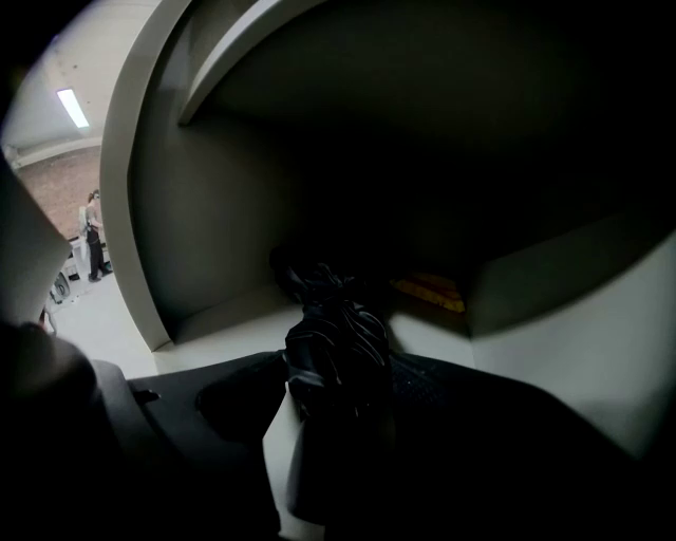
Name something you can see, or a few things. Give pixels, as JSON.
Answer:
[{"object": "folded black umbrella", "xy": [336, 339]}]

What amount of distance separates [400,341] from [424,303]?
0.109 metres

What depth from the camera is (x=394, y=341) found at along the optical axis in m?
0.167

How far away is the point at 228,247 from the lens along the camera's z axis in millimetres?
158

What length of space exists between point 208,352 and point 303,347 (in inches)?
3.82

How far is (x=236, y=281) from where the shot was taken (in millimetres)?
178

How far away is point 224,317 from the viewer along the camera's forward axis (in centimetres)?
14.8

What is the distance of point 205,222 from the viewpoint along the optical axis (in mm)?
128

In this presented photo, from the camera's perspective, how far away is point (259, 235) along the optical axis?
0.188m

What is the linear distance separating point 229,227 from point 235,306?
0.090 meters

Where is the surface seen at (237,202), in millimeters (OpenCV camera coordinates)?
(-110, -75, 149)

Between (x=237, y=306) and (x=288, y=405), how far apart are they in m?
0.124

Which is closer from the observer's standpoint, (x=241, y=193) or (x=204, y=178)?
(x=204, y=178)

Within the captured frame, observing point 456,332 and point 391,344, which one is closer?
point 391,344

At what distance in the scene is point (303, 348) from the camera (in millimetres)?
95

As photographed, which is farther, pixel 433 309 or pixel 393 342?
pixel 433 309

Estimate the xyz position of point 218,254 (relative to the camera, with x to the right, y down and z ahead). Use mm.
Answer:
(-131, -19, 150)

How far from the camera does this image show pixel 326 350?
0.096m
